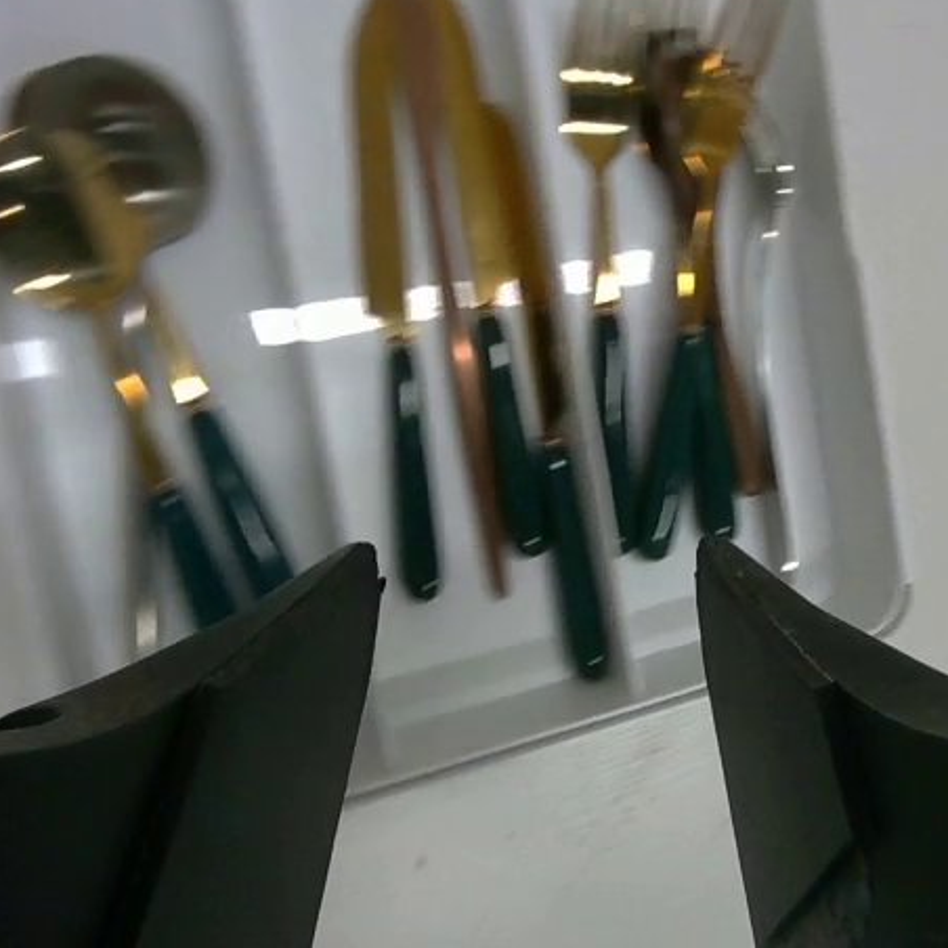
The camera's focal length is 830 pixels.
Input: Suppose the picture is mirrored left-to-right. Is the gold utensil located at (573, 554) then to the right or left of the dark brown slim utensil located at (416, 26)?
Output: Left.
Input: If the arm must stay on the far side of the dark brown slim utensil located at (416, 26) from the gold utensil located at (573, 554), which side of the dark brown slim utensil located at (416, 26) should it be on, right or left?
Output: Left.
Input: Looking from the bottom of the picture upward, is the gold utensil located at (573, 554) seen earlier than the dark brown slim utensil located at (416, 26)?
Output: Yes.
Input: Scanning this photo from top to bottom, which of the dark brown slim utensil located at (416, 26) or the gold utensil located at (573, 554) do you reach last?
Output: The gold utensil.
